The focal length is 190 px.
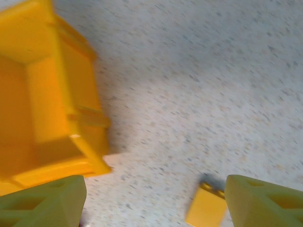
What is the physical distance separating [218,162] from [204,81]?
9.1cm

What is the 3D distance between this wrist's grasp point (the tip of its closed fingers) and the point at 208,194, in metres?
0.11

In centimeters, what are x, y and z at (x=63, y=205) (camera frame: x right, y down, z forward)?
(-3.5, 3.5, 7.2)

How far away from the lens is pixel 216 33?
210mm

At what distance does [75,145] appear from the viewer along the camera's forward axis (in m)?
0.23

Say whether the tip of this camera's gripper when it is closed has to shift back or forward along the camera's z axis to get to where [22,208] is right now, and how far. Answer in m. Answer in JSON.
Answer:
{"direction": "back", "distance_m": 0.023}

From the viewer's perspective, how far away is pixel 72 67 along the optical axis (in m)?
0.18

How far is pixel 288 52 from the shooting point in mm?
192

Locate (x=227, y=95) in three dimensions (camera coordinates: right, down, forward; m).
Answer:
(0.082, -0.022, 0.201)

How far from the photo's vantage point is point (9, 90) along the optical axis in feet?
0.75

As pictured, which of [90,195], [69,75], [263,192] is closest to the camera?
[263,192]

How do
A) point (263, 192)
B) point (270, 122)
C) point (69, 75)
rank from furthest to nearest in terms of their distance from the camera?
point (270, 122)
point (69, 75)
point (263, 192)

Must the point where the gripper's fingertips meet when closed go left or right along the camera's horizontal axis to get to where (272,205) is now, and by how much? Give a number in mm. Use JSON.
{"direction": "right", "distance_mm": 39}

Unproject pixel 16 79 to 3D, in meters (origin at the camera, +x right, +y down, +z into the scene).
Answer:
(-0.181, -0.049, 0.245)

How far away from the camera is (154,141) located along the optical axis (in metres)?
0.21

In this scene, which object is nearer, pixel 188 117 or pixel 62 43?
pixel 62 43

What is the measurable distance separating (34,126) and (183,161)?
200mm

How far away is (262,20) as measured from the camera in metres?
0.20

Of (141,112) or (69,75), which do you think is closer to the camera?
(69,75)

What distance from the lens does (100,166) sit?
0.595 feet

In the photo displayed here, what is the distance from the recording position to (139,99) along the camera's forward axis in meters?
0.22

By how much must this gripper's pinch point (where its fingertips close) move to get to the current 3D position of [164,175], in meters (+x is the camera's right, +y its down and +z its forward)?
(0.012, 0.033, 0.115)

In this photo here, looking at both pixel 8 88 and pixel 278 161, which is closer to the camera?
pixel 278 161

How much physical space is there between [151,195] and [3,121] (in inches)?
7.50

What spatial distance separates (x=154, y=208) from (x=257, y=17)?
242 millimetres

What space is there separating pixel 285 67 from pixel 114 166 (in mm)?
217

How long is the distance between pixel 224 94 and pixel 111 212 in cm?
18.9
